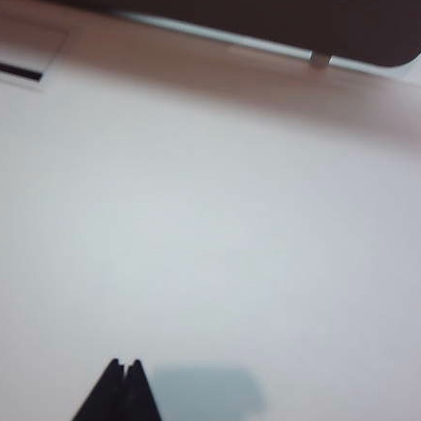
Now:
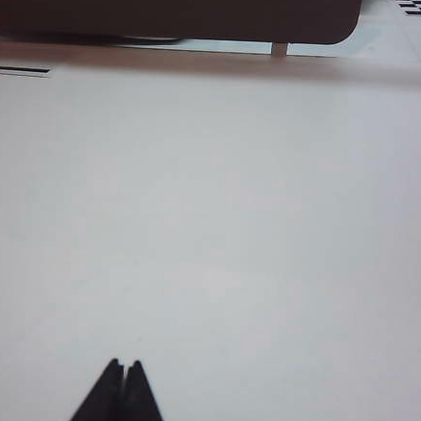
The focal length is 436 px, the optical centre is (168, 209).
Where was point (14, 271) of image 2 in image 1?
out of view
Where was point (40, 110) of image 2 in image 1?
[38, 169]
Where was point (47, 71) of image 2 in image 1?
[38, 78]
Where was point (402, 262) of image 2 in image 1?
out of view
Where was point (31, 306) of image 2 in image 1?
out of view
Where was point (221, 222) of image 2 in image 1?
[238, 411]
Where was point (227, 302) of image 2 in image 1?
out of view
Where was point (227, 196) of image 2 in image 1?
[245, 364]
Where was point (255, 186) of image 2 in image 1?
[274, 349]
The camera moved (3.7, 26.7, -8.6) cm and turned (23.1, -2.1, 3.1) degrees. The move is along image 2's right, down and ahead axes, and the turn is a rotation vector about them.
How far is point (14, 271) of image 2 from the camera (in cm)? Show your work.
Same point in image 1: out of view, so can't triangulate
Estimated depth: about 30.3 cm
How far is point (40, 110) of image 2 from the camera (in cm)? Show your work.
Same point in image 1: (38, 169)
Lens distortion: small
With the camera's turn undone = (38, 169) rotated by (-23.1, 2.1, -3.1) degrees = (52, 356)
Parallax in y = 356 - 110 = 246 px
Pixels from centre = 356 - 209 = 147 px
Depth = (focal length * move down - pixels from centre * move ahead) / parallax = (436 * 26.7 - 147 * (-8.6)) / 246 = (11641.2 - (-1264.2)) / 246 = 12905.4 / 246 = 52.5 cm
